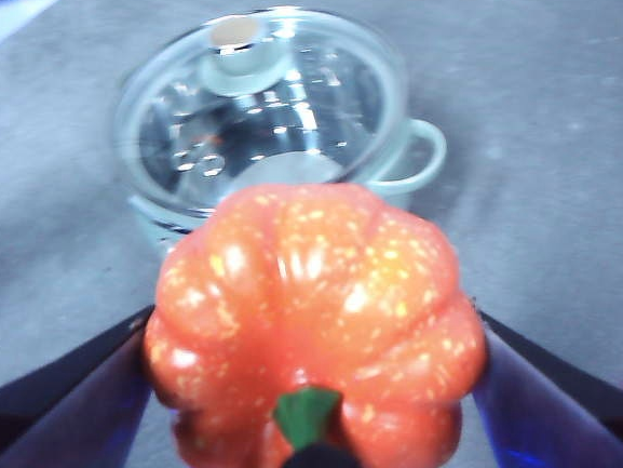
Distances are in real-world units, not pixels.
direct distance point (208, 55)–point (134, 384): 30 centimeters.
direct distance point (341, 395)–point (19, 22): 95 centimeters.
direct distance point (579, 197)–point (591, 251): 6 centimeters.
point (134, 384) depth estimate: 12 centimeters.
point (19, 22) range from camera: 81 centimeters.
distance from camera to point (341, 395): 10 centimeters.
